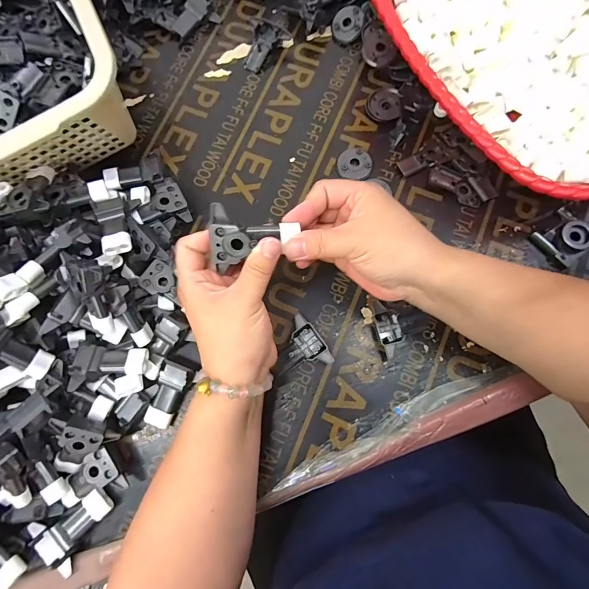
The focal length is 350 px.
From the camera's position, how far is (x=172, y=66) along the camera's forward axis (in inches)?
17.66

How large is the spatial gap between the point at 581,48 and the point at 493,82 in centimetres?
9.0

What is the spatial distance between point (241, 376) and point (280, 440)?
11.9cm

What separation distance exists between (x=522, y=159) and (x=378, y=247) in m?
0.210

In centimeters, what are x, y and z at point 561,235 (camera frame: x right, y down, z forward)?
(27.7, -6.1, 36.5)

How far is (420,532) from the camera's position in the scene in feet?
0.814

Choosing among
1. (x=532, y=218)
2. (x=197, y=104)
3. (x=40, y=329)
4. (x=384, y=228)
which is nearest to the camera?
(x=384, y=228)

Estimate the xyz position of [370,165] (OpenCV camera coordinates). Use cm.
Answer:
(8.6, -14.7, 40.0)

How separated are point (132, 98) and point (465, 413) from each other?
1.720ft

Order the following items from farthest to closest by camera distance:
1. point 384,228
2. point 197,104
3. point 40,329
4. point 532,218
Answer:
point 197,104, point 532,218, point 40,329, point 384,228

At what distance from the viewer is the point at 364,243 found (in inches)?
10.41

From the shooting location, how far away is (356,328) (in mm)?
369

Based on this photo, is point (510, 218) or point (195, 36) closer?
point (510, 218)

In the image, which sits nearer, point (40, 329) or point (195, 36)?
point (40, 329)

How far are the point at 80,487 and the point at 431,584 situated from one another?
0.310m

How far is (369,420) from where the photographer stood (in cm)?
35.0

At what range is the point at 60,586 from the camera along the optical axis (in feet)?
1.025

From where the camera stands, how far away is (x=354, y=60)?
437mm

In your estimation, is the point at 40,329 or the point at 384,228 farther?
the point at 40,329

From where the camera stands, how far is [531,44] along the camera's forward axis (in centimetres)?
36.3

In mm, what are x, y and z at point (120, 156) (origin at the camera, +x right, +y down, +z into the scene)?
(-206, -163, 416)

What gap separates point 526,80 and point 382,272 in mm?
291

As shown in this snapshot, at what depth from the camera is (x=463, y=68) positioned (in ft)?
1.164
